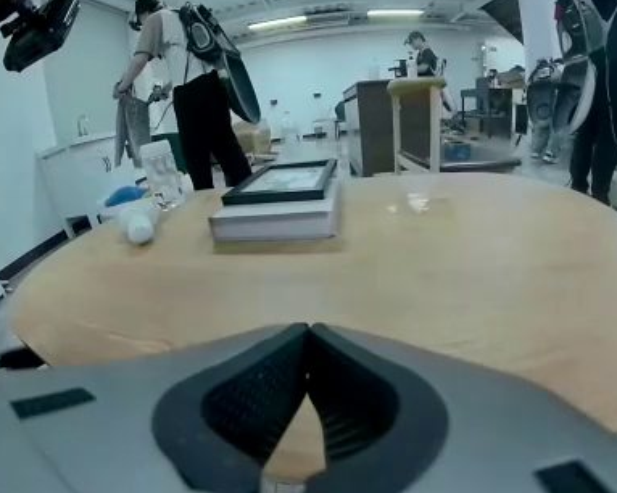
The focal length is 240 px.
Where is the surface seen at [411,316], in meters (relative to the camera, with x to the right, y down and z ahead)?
(0.078, 0.055, 0.178)

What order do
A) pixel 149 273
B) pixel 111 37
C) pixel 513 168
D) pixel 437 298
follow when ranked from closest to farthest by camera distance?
pixel 437 298 < pixel 149 273 < pixel 513 168 < pixel 111 37

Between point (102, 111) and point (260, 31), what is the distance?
3409 mm

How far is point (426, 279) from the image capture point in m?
0.21

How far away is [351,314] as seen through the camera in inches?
7.47

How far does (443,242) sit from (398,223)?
0.227ft

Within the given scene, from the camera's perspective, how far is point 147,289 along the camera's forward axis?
0.25 m

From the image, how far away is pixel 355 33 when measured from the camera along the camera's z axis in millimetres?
3533

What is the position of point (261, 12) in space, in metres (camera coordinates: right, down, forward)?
(-0.883, -4.151, 3.126)

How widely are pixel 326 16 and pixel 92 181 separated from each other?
4.76 m

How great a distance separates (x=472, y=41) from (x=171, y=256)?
6.31 metres

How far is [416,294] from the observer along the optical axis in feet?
0.65

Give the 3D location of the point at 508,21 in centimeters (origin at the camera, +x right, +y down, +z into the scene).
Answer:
(394.1, -416.2, 263.3)

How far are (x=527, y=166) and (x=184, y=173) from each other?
12.363 feet

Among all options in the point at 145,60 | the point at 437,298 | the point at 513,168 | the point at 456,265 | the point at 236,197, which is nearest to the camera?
the point at 437,298

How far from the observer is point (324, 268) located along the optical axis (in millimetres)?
248

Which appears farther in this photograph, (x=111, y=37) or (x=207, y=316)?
(x=111, y=37)

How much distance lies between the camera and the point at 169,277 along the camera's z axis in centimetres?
26.2

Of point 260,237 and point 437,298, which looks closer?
point 437,298

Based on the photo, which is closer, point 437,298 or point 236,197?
point 437,298

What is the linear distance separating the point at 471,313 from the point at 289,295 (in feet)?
0.49

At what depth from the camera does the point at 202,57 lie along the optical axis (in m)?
1.00

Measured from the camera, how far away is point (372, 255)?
0.837 ft
